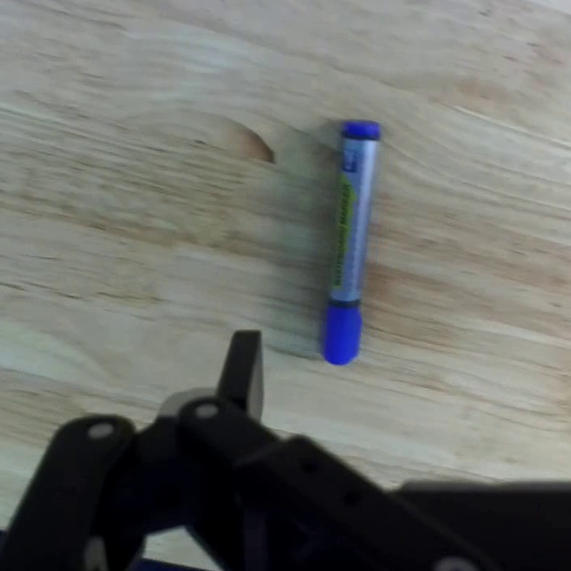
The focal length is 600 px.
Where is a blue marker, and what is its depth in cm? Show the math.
Position in the image: (341, 332)
Opposite edges: (338, 363), (363, 121)
Size in pixels = sqrt((363 - 338)**2 + (363 - 121)**2) = 243 px
True size ~ 12.8 cm
Depth = focal length * true size / size in pixels = 600 * 12.8 / 243 = 31.6 cm
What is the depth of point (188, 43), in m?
0.276
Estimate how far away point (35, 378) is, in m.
0.341
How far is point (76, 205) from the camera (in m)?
0.304
